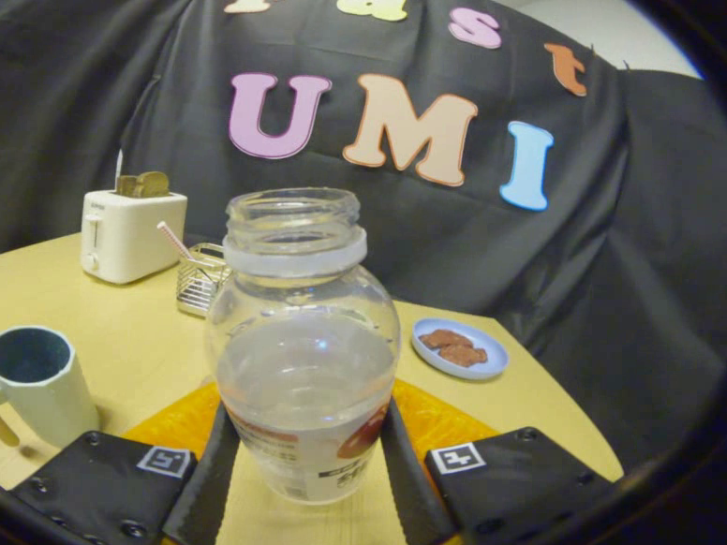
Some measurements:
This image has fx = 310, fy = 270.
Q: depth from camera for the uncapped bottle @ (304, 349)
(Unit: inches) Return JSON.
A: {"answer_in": 3.2}
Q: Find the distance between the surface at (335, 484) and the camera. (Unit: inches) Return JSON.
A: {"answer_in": 4.3}
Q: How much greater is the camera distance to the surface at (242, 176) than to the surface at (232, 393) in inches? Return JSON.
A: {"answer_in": 28.0}
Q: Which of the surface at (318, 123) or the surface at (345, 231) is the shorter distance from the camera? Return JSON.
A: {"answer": "surface at (345, 231)"}
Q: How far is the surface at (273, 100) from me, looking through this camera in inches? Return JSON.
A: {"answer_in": 29.0}
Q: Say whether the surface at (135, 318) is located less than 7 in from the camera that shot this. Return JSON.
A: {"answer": false}
